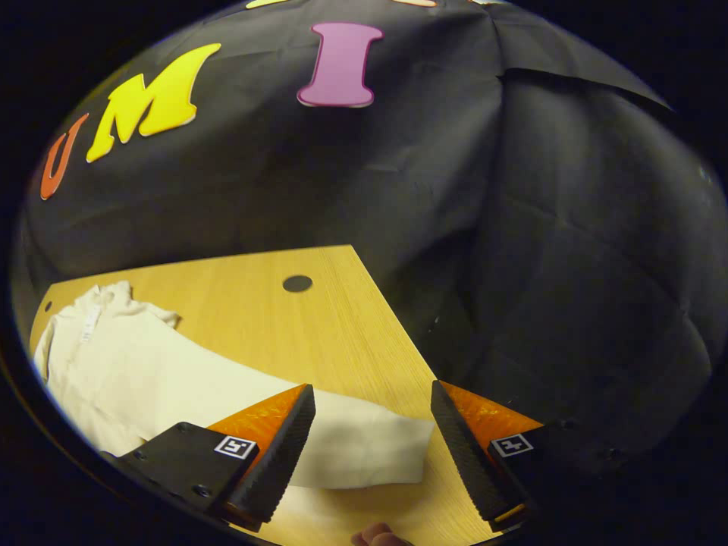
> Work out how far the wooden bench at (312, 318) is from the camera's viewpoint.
roughly 342mm
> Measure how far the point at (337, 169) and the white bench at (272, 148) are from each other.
not in view
